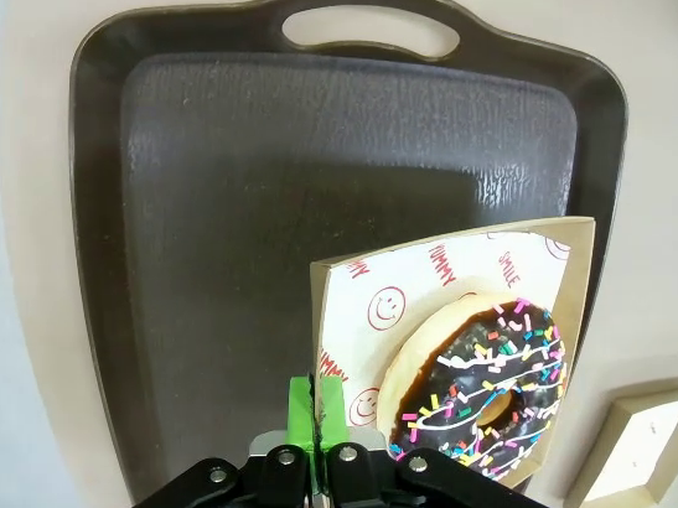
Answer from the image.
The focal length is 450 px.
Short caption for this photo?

Gripper holding a boxed snack

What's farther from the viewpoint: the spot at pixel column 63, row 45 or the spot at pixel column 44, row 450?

It would be the spot at pixel column 44, row 450.

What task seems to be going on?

Moving a donut box with a gripper

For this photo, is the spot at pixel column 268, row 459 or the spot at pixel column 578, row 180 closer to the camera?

The spot at pixel column 268, row 459, by the look of it.

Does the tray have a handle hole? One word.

Yes

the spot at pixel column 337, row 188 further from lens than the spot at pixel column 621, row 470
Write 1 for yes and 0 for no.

0

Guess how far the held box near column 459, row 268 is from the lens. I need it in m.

Around 0.161 m.

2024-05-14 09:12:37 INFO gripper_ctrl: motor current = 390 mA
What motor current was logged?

The logged motor current was 390 mA.

